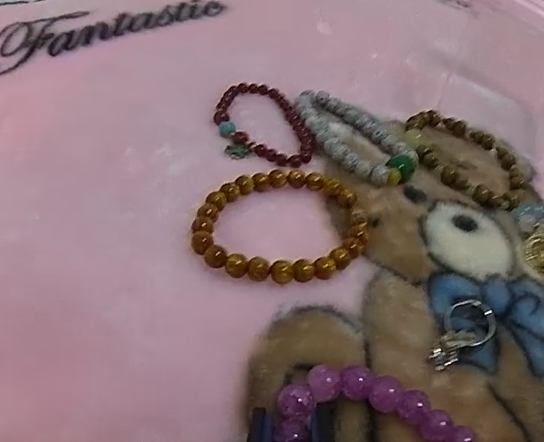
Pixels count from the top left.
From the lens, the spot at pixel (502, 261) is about 7 inches away.
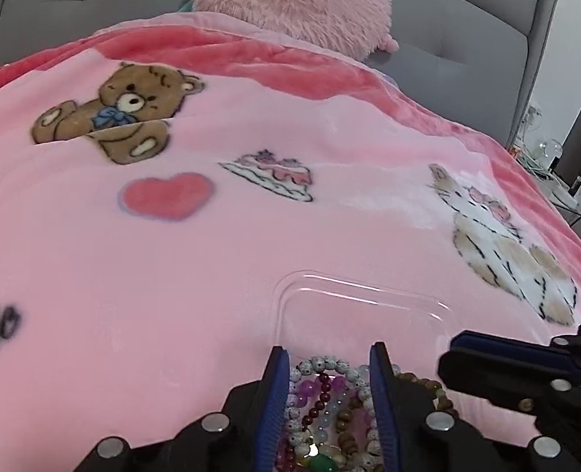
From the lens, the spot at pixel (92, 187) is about 10 inches away.
